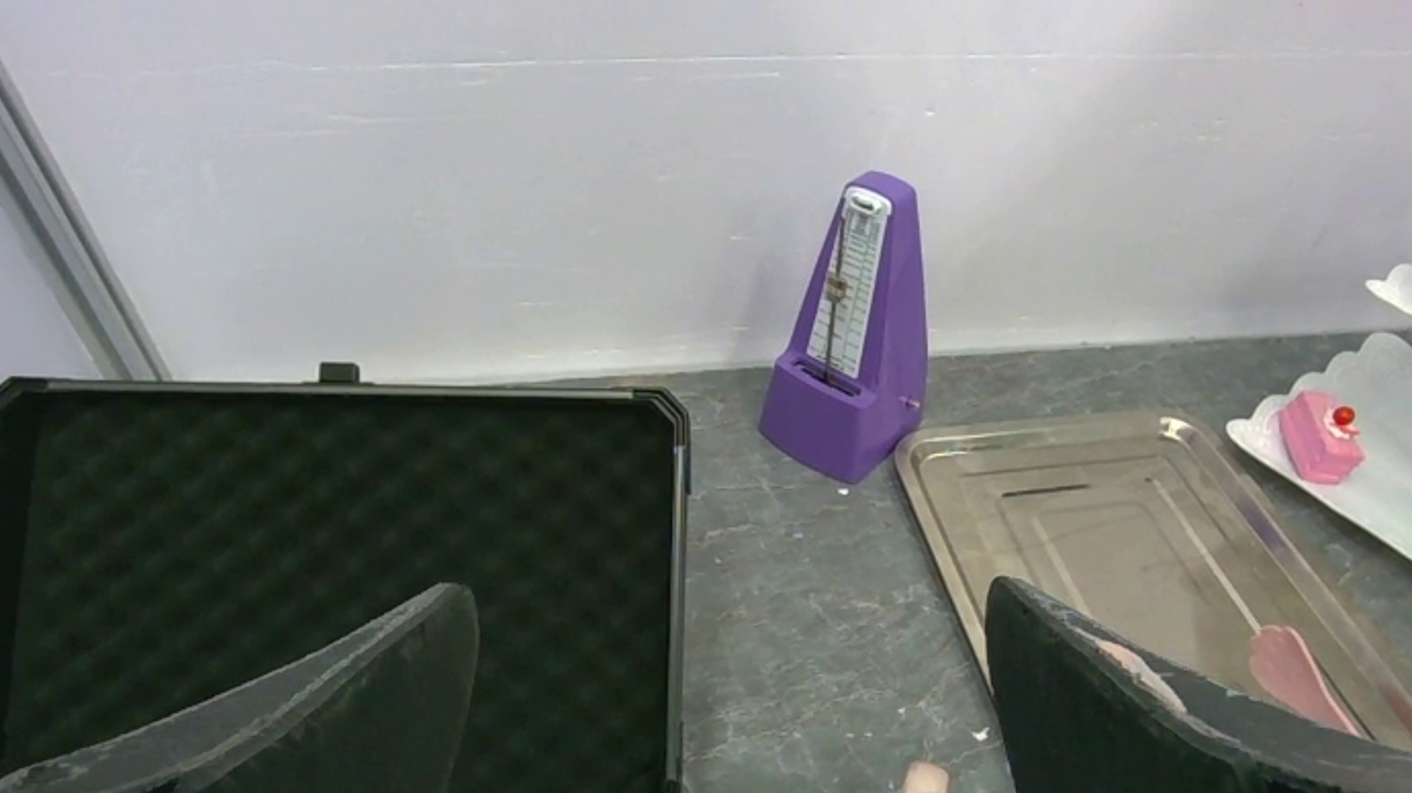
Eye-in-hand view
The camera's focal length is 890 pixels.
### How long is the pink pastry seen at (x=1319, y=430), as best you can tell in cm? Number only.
7.5

